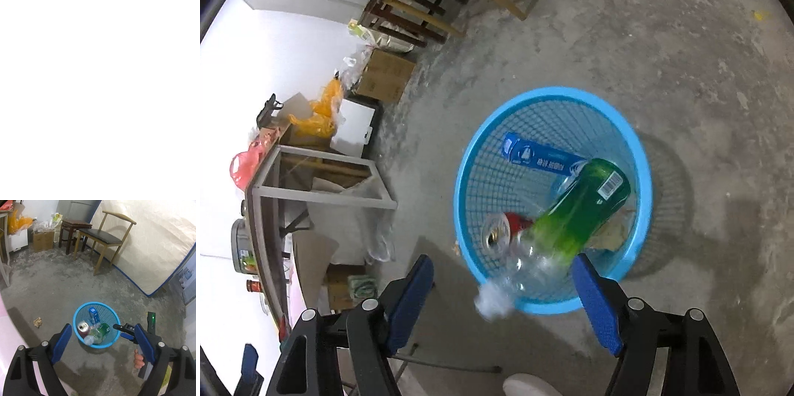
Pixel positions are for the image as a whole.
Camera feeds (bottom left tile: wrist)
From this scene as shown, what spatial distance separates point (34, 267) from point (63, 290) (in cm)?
50.0

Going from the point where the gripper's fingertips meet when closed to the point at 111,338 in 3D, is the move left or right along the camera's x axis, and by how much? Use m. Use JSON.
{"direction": "right", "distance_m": 0.065}

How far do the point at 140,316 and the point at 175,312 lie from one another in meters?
1.001

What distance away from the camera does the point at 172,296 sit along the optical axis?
4.883 ft

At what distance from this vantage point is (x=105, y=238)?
0.744 m

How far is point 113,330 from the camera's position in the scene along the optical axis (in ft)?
1.677

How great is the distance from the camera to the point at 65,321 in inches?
24.41

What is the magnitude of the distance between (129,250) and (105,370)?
49.00 inches

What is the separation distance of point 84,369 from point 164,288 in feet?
5.919

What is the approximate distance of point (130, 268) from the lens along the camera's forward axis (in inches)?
44.02

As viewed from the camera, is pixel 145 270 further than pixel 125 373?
Yes

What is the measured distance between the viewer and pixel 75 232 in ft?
2.952

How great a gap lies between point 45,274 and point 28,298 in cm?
31.4

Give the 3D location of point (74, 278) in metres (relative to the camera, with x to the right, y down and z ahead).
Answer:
(-0.240, -0.195, 0.894)

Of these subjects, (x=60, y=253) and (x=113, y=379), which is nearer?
(x=113, y=379)

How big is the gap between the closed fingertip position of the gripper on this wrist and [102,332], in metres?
0.343

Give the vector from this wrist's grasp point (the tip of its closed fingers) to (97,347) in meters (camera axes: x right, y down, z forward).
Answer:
(-0.010, 0.186, 0.252)

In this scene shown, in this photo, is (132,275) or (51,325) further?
(132,275)

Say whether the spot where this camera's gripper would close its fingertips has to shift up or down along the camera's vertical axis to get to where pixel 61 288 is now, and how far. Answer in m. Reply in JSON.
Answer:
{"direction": "up", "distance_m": 0.123}

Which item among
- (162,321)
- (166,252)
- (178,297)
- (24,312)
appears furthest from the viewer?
(178,297)

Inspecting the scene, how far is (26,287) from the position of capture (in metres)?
0.655

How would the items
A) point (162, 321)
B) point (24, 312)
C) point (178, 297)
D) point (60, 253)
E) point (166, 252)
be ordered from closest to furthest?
1. point (24, 312)
2. point (166, 252)
3. point (162, 321)
4. point (60, 253)
5. point (178, 297)

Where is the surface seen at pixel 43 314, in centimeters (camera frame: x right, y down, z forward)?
(-39.8, 12.0, 59.1)

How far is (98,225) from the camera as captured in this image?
111.9cm

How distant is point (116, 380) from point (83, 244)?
1568mm

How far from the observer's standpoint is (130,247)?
97.6 centimetres

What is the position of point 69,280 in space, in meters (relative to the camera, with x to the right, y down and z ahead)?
(-0.270, -0.169, 0.863)
